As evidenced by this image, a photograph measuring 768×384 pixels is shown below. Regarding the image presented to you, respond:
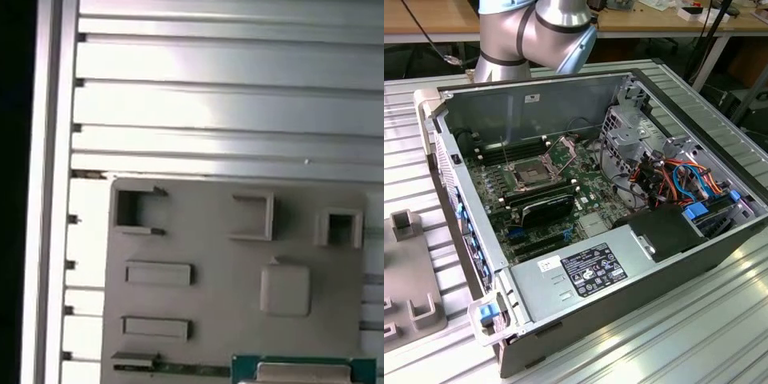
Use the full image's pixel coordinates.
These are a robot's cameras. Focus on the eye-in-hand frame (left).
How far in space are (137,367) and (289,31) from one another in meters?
0.310

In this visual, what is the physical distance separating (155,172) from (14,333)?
104.0 cm

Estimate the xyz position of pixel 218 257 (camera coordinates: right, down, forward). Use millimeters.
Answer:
(23, 55, 417)

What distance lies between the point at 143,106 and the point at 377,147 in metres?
0.204

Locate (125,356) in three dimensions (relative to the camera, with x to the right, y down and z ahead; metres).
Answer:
(-0.055, 0.135, 0.406)

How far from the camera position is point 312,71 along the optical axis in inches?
16.74

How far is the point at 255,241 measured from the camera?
0.413 metres

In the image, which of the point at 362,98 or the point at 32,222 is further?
the point at 32,222

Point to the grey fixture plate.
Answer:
(190,294)

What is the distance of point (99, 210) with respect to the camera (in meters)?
0.445

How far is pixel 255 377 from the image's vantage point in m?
0.148

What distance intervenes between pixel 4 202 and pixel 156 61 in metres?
1.000

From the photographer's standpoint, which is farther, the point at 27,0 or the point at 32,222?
the point at 27,0

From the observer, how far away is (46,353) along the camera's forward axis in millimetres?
439

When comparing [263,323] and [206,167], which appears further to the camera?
[206,167]

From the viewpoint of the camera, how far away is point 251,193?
0.384m

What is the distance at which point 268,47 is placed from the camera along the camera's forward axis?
433mm

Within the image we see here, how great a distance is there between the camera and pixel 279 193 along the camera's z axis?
416mm
